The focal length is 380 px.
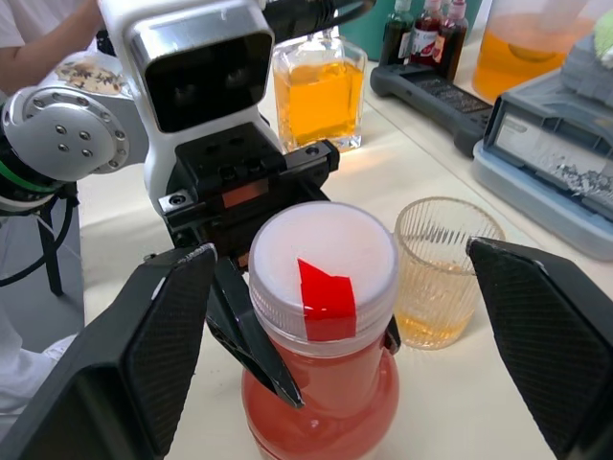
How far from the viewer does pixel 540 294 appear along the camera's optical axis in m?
0.072

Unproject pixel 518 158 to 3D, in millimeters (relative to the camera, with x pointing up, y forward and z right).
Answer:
(71, 379, 215)

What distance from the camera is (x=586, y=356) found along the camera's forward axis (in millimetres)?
61

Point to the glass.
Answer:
(446, 267)

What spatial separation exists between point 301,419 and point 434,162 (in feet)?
1.255

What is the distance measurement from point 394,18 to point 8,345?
999 millimetres

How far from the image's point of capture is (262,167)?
0.463ft

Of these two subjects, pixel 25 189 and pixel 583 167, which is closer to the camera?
pixel 25 189

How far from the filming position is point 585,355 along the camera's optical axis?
0.062 meters

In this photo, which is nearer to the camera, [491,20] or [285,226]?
[285,226]

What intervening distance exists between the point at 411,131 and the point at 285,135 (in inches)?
6.72

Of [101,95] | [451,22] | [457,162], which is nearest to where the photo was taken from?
[101,95]

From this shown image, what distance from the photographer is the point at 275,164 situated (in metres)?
0.143

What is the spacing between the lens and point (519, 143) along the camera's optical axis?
1.221 feet

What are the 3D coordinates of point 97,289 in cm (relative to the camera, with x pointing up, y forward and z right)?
(-5.1, 30.8, -17.5)

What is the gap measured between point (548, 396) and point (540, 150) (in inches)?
13.87

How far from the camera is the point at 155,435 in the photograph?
0.215ft

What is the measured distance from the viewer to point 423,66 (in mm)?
546
